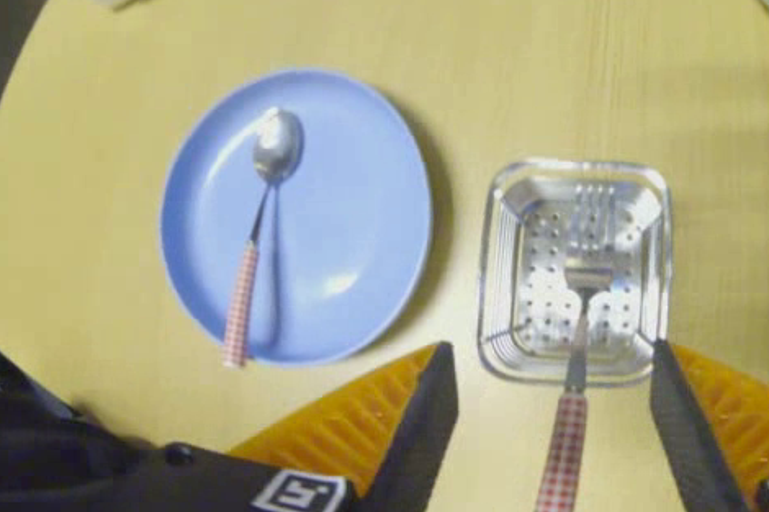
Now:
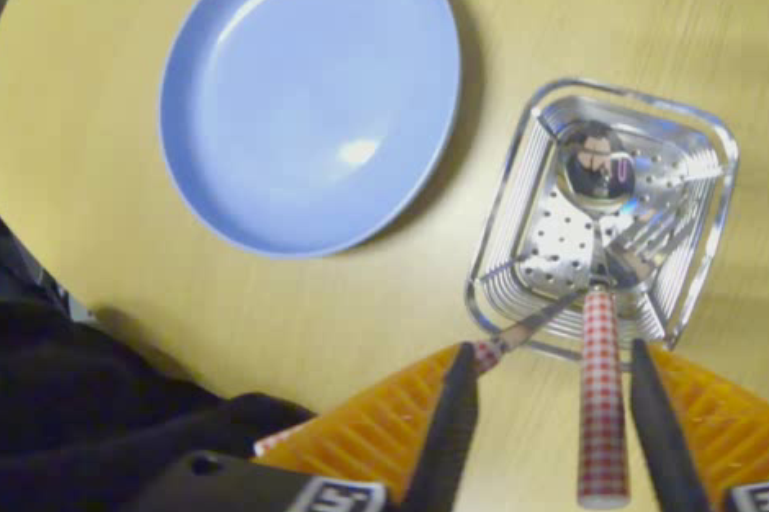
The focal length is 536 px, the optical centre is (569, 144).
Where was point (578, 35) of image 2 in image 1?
[521, 128]
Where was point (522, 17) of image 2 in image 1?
[469, 122]
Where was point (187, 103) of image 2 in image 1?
[187, 249]
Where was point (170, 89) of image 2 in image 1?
[169, 237]
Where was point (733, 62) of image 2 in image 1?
[661, 123]
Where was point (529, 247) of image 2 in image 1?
[523, 317]
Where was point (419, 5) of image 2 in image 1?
[378, 128]
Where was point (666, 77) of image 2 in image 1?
[606, 148]
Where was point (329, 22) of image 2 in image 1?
[302, 154]
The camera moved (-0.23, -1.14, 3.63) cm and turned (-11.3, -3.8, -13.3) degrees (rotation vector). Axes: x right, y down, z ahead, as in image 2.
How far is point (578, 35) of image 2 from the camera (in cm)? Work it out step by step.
Same point in image 1: (521, 128)
Lens distortion: too large to triangulate
Depth by eye: about 28.6 cm
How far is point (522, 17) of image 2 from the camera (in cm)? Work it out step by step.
Same point in image 1: (469, 122)
Lens distortion: too large to triangulate
Depth by eye: about 29.0 cm
